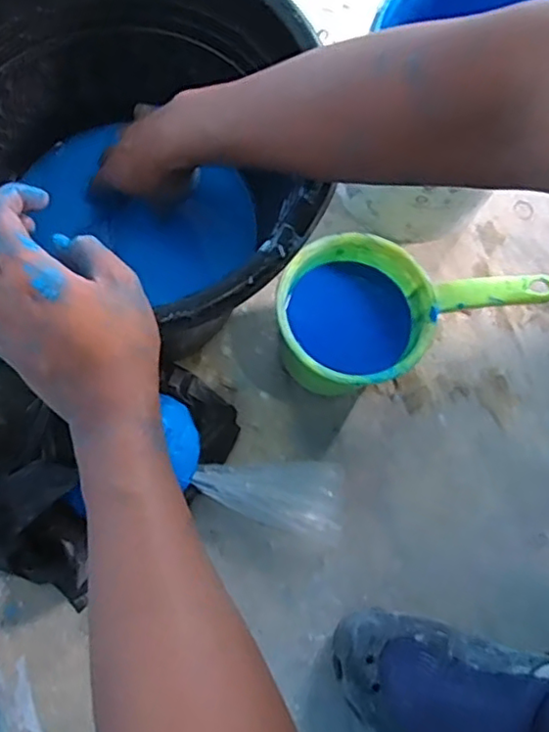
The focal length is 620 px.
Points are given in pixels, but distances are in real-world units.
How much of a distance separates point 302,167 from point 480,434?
0.375 metres

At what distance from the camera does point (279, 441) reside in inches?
24.61

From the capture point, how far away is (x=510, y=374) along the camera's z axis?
671mm

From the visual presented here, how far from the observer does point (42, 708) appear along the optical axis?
52.5 centimetres

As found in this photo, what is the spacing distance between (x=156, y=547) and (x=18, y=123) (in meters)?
0.451

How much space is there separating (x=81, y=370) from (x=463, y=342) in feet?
1.526

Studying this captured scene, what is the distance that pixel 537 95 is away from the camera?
0.288m

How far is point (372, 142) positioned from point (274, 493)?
338mm

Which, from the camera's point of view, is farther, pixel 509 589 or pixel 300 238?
pixel 509 589

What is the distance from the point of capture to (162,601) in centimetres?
25.4

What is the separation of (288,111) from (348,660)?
0.440m

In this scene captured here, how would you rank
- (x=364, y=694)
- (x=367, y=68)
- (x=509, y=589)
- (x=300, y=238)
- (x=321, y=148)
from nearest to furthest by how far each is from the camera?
(x=367, y=68) < (x=321, y=148) < (x=300, y=238) < (x=364, y=694) < (x=509, y=589)

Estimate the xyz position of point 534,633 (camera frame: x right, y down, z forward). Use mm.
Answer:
(228, 241, 591)

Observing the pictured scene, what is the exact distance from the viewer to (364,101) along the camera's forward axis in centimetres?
33.4

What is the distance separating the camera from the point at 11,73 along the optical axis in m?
0.509

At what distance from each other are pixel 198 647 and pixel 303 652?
1.175 feet

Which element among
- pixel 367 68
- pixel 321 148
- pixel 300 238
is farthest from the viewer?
pixel 300 238

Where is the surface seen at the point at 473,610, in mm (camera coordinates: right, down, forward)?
(177, 225, 596)

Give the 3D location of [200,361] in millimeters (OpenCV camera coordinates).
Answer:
(-81, -4, 638)

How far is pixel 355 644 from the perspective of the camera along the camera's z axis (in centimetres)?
53.8

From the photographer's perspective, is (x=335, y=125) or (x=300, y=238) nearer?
(x=335, y=125)

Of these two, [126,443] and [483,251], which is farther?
[483,251]

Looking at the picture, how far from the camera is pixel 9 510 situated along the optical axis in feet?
1.616
